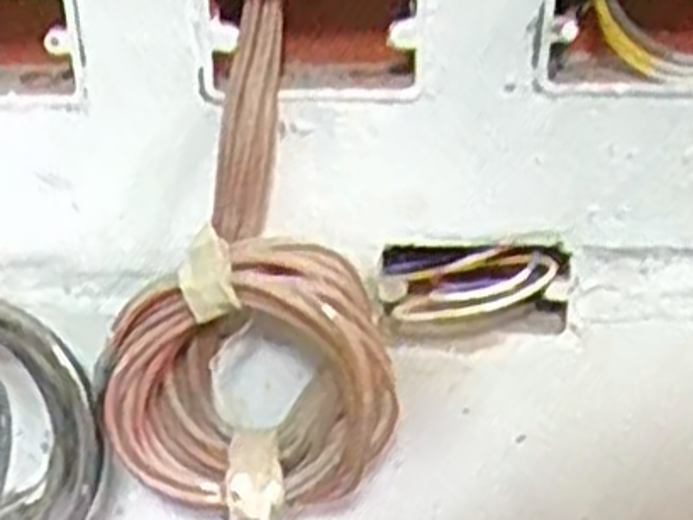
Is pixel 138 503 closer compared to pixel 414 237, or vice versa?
pixel 414 237

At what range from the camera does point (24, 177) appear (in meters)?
0.569

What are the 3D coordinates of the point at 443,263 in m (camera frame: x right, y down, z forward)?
(0.050, 0.002, 0.594)

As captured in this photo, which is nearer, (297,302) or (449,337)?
(297,302)

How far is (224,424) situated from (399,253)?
0.424ft

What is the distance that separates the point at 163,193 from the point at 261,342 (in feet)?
0.326

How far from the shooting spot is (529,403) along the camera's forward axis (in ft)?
2.049

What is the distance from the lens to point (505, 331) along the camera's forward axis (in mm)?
605

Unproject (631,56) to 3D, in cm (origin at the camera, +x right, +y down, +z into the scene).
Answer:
(13.4, -9.6, 54.5)

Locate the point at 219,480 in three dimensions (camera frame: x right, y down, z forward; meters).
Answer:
(-0.066, 0.115, 0.600)

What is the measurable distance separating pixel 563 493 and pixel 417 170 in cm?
21.5

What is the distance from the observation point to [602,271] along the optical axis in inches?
23.19

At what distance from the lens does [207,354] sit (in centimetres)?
58.8

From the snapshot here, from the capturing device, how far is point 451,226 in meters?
0.581

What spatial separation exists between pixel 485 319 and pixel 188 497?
180 millimetres

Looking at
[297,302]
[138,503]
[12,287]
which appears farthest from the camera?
[138,503]

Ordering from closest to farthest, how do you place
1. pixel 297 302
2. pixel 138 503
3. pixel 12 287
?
pixel 297 302, pixel 12 287, pixel 138 503

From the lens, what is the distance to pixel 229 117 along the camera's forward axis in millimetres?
545

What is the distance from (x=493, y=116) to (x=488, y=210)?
51 millimetres

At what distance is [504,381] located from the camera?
61.9 cm

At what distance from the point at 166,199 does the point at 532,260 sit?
0.188 metres

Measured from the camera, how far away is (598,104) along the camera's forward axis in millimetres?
539

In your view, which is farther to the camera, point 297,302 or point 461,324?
point 461,324
